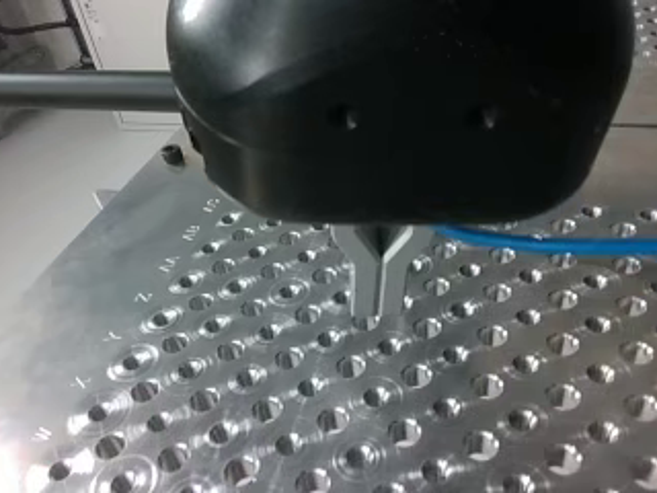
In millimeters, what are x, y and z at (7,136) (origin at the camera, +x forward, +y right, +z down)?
(2033, -1038, -355)

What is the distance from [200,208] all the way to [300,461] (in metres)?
0.138

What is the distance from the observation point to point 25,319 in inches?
8.90

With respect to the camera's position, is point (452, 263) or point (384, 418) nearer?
point (384, 418)

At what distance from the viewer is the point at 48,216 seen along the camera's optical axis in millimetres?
1627

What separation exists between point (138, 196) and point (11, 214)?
1.570 meters

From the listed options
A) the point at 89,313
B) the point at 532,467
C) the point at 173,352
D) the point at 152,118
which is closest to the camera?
the point at 532,467

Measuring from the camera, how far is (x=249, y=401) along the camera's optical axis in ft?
0.600

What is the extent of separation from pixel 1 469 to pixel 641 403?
0.581ft

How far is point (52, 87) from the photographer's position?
1.602 ft

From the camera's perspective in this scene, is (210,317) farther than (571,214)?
No

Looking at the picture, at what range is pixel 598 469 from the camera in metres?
0.153

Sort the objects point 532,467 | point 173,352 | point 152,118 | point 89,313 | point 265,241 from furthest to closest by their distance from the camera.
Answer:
1. point 152,118
2. point 265,241
3. point 89,313
4. point 173,352
5. point 532,467

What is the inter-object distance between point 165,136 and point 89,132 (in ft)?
0.899

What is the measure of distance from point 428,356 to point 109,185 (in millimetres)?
1657

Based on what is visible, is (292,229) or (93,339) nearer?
(93,339)

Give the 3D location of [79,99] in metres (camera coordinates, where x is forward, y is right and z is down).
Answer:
(0.484, -0.191, -0.113)

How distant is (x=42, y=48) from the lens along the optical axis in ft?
7.033

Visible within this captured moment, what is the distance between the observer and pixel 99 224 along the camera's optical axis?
270mm

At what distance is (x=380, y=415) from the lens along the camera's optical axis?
173 millimetres

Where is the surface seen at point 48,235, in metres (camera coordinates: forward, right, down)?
(1.566, -0.700, -0.028)

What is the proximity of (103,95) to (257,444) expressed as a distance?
1.245 feet

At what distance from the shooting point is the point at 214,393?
0.188m
